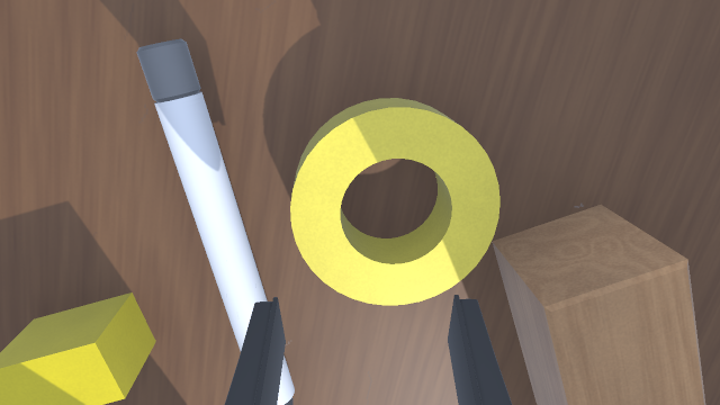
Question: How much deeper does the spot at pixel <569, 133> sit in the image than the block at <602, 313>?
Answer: Roughly 2.9 centimetres farther from the camera.

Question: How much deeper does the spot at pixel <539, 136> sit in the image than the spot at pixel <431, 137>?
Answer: Roughly 2.2 centimetres farther from the camera.

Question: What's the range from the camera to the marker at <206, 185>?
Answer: Looks like 14.0 centimetres.

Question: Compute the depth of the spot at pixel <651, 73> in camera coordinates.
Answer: That's 15.1 centimetres.

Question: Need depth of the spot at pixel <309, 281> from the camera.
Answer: About 16.6 centimetres.

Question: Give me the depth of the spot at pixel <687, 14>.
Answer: Depth: 14.6 centimetres.

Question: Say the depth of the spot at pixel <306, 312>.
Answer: It's about 17.0 centimetres away.

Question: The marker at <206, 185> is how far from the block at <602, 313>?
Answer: Roughly 11.1 centimetres.

